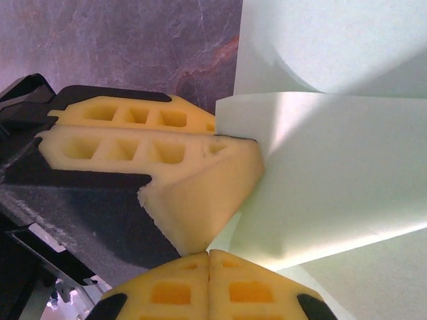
distance camera to pixel (x=408, y=224) ... 7 centimetres
camera proximity the paper at pixel (x=336, y=168) vs pixel (x=10, y=34) ... the paper at pixel (x=336, y=168)
camera depth of pixel (x=414, y=230) ... 7 centimetres
